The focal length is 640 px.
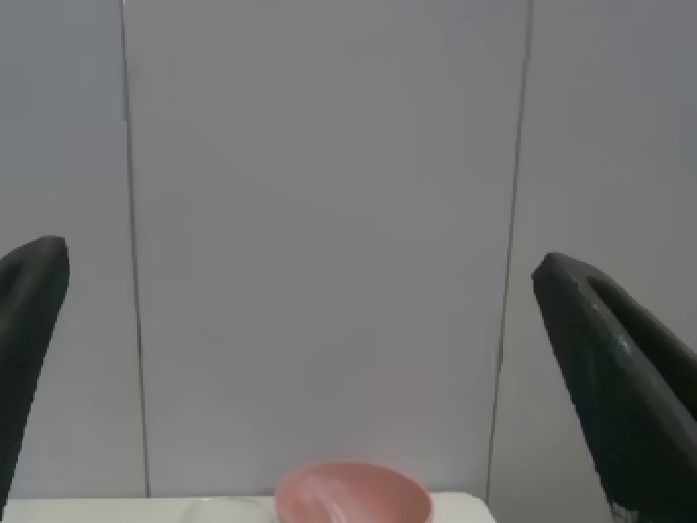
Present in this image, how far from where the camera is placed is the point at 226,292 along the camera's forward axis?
2.205 feet

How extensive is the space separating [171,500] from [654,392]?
704mm

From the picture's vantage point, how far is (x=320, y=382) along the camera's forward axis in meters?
0.71

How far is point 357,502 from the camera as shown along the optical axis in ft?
2.15

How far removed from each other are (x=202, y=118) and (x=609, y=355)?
58.2 centimetres

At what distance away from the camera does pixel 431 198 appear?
689 millimetres

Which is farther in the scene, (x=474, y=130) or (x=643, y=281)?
(x=643, y=281)

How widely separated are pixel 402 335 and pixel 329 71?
29.0 centimetres

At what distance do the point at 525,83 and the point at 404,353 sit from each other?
305 millimetres

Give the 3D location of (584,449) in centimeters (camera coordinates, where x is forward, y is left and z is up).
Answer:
(76.9, -26.7, -21.7)

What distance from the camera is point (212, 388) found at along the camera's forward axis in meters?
0.69

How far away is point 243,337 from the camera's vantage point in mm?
686

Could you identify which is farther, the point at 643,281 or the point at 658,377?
the point at 643,281

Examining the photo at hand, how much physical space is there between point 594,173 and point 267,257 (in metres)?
0.35

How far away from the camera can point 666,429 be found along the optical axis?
0.09 m

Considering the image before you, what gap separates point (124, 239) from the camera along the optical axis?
0.64m

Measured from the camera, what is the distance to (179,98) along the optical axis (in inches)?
24.55

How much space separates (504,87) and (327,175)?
0.20m

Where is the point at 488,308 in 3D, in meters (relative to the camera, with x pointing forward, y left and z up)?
(0.725, -0.149, -0.052)

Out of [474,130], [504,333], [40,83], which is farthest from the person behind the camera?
[504,333]

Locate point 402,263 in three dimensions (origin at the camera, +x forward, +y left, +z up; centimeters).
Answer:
(69.8, -5.5, -0.3)

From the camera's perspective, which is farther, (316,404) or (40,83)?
(316,404)

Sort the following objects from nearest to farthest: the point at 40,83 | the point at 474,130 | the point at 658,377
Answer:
1. the point at 658,377
2. the point at 40,83
3. the point at 474,130
